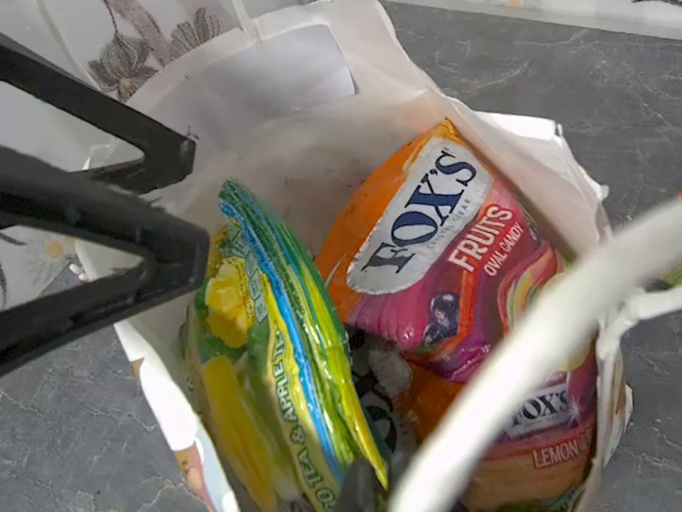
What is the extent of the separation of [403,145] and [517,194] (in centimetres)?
7.7

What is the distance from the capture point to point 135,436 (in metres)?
0.497

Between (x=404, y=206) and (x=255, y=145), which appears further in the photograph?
(x=255, y=145)

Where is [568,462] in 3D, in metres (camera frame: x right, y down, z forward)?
(0.081, 0.067, 0.201)

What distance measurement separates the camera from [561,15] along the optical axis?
0.573 m

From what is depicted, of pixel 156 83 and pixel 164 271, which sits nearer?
pixel 164 271

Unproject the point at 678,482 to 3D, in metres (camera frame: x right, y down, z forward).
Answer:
(0.196, 0.121, 0.327)

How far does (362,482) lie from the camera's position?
8.2 centimetres

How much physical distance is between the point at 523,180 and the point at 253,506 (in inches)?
5.98

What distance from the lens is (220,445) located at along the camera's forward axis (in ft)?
0.579

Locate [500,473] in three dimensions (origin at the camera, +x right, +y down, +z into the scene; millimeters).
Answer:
(57, 70, 202)

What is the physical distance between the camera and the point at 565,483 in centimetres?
20.0

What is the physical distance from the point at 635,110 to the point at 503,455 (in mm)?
376

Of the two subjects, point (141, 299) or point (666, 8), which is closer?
point (141, 299)

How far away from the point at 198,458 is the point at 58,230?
0.071 meters

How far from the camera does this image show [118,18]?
0.634m

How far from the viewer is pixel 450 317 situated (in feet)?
0.659

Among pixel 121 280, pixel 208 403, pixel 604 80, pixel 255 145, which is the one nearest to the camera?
pixel 121 280

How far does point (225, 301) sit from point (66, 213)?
8.0 cm

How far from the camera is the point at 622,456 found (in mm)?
344

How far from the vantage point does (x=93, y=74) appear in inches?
25.28

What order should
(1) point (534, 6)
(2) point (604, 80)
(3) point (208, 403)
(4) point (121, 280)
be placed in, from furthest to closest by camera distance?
(1) point (534, 6) > (2) point (604, 80) > (3) point (208, 403) > (4) point (121, 280)
